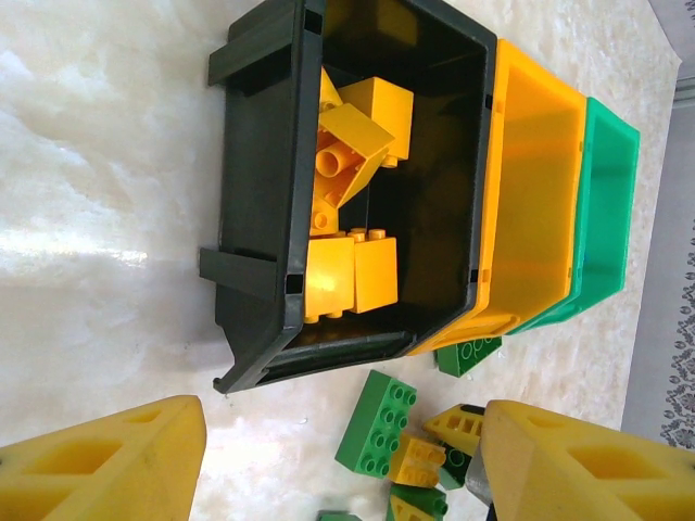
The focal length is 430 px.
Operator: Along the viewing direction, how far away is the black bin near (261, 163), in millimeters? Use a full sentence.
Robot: Along the camera's viewing axis, the black bin near (261, 163) is 174 millimeters out.
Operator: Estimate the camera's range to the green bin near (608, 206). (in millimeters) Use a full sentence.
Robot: The depth of the green bin near (608, 206) is 385 millimeters.
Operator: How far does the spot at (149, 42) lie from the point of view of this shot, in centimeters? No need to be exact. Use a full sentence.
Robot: Seen from the camera, the spot at (149, 42) lies at a depth of 18 centimeters.
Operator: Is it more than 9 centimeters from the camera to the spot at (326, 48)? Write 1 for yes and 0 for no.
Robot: 1
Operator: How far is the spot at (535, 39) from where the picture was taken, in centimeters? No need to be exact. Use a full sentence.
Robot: Relative to the camera, the spot at (535, 39) sits at a depth of 39 centimeters.
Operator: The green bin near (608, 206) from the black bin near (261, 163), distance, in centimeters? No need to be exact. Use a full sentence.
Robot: From the green bin near (608, 206) to the black bin near (261, 163) it is 35 centimeters.
